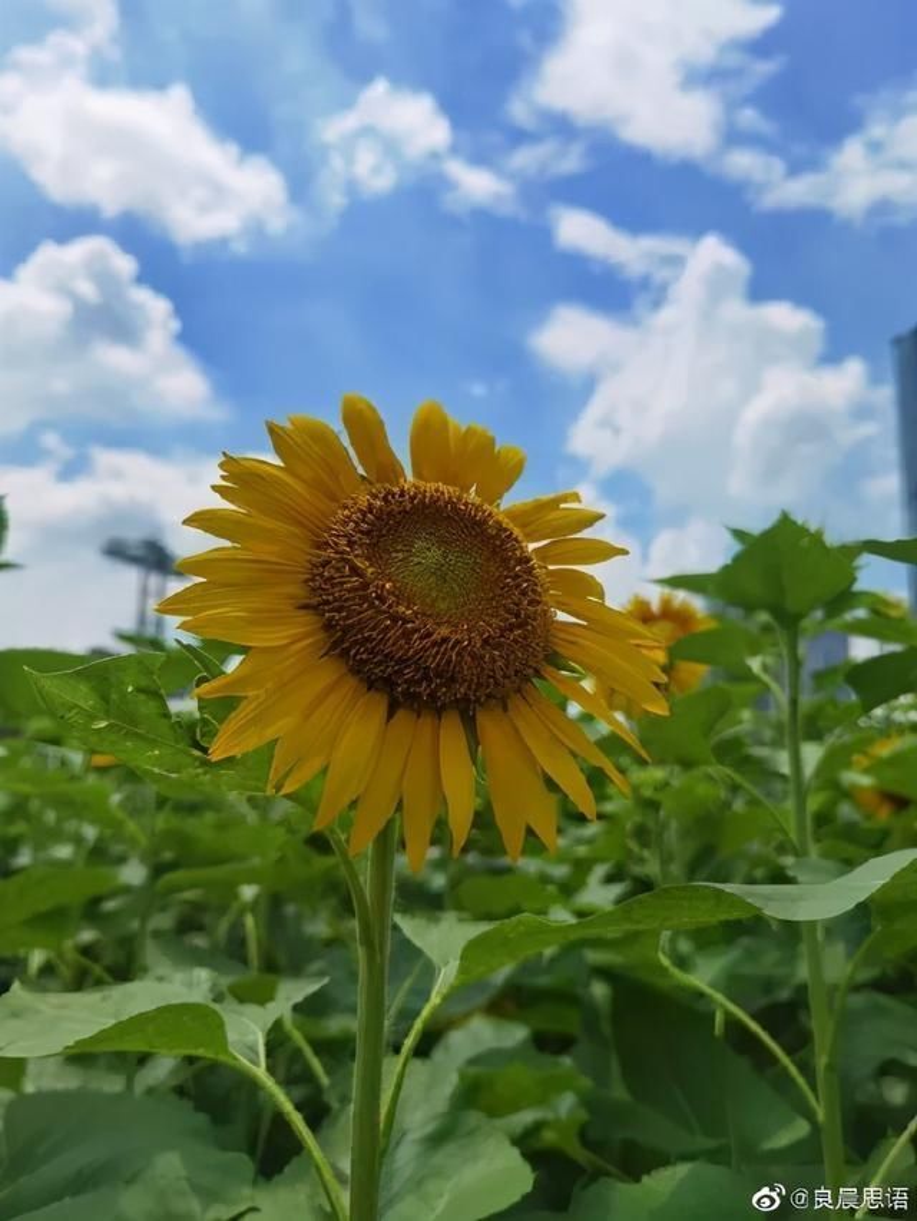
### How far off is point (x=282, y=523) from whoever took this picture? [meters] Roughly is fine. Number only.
0.66

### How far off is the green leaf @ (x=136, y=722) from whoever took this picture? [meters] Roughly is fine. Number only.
0.62

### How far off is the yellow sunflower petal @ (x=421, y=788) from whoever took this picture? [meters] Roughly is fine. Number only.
0.63

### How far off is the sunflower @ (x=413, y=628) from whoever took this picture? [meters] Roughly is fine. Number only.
0.65

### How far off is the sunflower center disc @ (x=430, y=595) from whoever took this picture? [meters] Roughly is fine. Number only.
0.67

